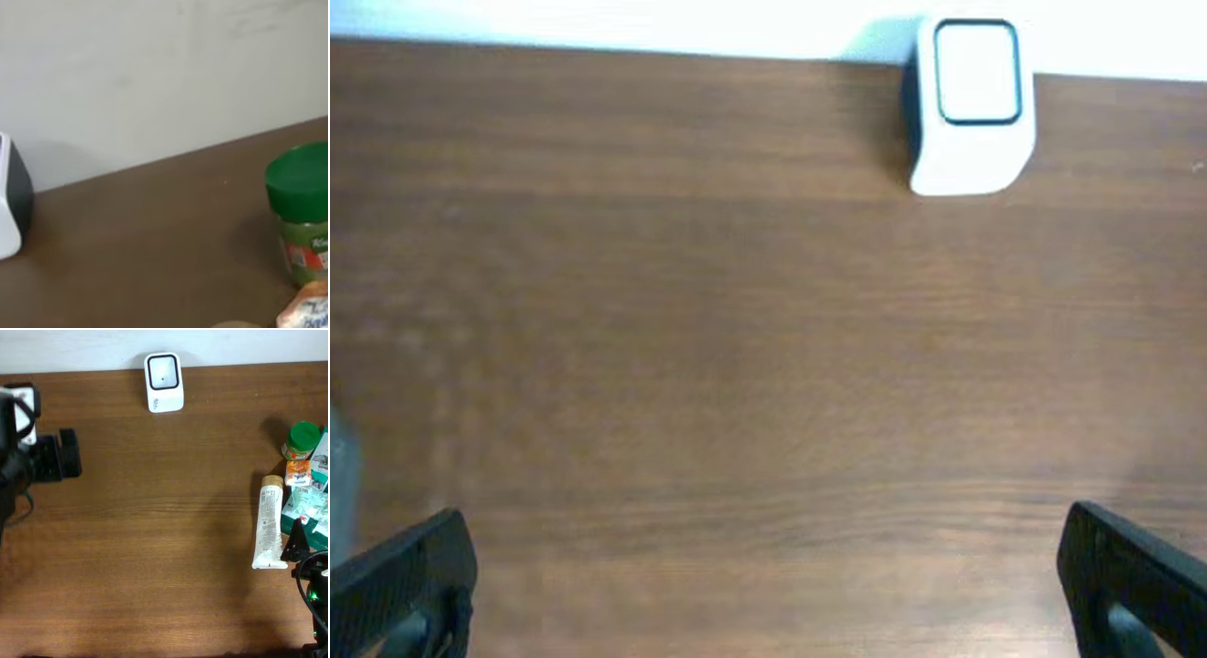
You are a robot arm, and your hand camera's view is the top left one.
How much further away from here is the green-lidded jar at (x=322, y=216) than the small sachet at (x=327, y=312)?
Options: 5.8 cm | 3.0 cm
5.8 cm
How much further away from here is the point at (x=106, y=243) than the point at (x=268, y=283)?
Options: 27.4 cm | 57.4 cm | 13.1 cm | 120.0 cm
13.1 cm
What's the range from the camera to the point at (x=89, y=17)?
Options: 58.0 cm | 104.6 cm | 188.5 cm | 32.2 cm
58.0 cm
